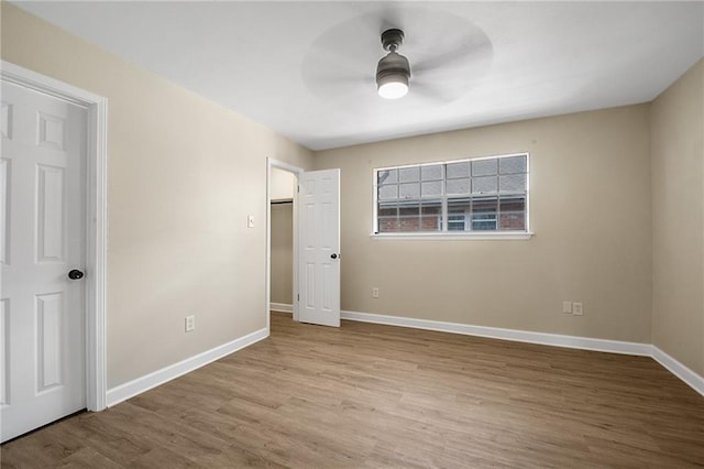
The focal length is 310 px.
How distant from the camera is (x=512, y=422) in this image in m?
1.98

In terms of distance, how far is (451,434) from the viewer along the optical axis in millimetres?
1871

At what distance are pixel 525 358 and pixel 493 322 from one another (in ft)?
2.18

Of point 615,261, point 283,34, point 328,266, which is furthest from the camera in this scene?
point 328,266

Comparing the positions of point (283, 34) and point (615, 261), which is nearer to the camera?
point (283, 34)

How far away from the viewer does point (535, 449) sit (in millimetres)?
1727

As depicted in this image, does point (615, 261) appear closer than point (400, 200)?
Yes

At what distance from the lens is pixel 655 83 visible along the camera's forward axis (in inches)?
106

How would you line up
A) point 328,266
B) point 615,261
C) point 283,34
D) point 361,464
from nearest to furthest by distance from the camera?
point 361,464
point 283,34
point 615,261
point 328,266

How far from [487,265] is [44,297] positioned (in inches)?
155

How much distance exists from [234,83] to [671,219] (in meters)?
3.99

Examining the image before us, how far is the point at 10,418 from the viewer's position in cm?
180

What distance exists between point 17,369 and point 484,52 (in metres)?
3.59

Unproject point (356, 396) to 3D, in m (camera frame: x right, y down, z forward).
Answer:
(0.04, 1.20, 2.31)

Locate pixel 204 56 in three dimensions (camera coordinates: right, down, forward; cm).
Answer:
(-108, -130, 229)

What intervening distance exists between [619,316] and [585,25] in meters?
2.77

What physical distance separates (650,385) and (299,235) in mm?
3837

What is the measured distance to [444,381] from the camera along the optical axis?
2.56 metres

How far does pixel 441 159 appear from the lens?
13.0 feet

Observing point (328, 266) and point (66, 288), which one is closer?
point (66, 288)

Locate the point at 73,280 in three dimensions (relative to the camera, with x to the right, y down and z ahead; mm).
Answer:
(-1850, 303, 2084)

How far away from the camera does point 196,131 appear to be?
2.89m

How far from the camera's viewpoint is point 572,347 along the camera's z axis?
3336 millimetres
